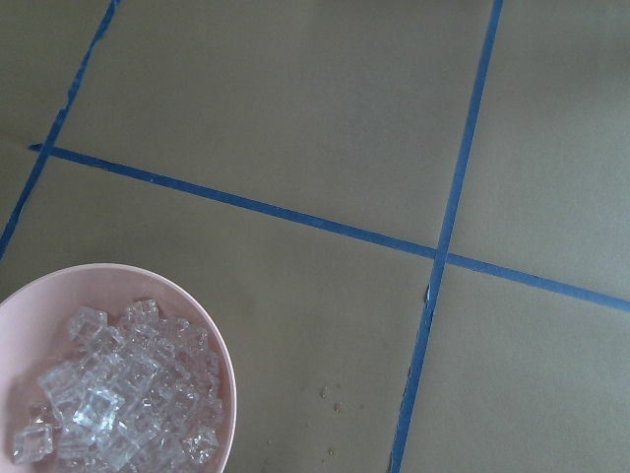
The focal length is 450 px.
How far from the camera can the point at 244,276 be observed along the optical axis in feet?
1.395

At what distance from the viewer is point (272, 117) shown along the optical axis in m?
0.463

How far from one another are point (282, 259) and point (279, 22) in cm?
25.9

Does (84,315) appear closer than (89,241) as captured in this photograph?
Yes

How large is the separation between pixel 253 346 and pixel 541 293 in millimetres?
269

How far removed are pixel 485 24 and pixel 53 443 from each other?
565mm

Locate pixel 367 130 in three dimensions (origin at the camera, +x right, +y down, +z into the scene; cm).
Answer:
(5.2, -10.5, 46.0)

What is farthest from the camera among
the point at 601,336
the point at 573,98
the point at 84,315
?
the point at 573,98

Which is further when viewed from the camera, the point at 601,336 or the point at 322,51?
the point at 322,51

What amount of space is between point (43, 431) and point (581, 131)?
1.821 feet

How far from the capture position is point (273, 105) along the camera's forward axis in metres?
0.466

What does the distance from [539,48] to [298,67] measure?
10.08 inches

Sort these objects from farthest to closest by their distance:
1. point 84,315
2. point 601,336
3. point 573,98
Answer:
point 573,98, point 601,336, point 84,315

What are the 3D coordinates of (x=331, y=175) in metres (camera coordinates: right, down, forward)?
(0.015, -0.058, 0.448)

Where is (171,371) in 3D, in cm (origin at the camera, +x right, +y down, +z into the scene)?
(-11.6, 10.9, 36.7)

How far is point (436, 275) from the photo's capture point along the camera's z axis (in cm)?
42.5

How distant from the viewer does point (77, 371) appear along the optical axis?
0.362 metres

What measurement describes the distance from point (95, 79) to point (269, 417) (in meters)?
0.380

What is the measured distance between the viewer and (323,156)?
0.453 meters

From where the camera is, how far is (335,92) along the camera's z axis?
1.541 feet

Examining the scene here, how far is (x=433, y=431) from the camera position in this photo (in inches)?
15.48

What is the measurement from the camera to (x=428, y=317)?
416mm

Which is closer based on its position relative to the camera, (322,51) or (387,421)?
(387,421)
